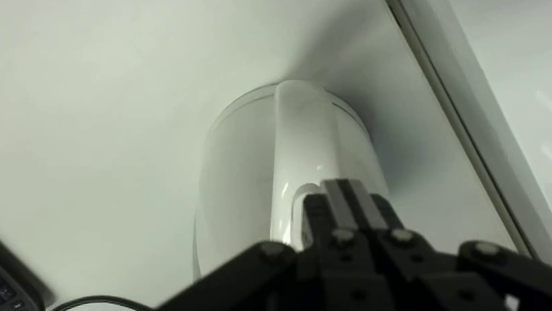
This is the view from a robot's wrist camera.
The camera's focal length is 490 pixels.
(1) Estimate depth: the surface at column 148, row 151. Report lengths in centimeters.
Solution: 47.3cm
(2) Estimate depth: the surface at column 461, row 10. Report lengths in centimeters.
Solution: 28.2cm
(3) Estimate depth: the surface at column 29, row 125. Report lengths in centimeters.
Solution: 46.1cm
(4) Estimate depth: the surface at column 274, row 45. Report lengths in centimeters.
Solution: 42.8cm
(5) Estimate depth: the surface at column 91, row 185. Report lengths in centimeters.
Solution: 48.8cm
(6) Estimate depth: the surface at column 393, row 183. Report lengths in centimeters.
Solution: 48.0cm
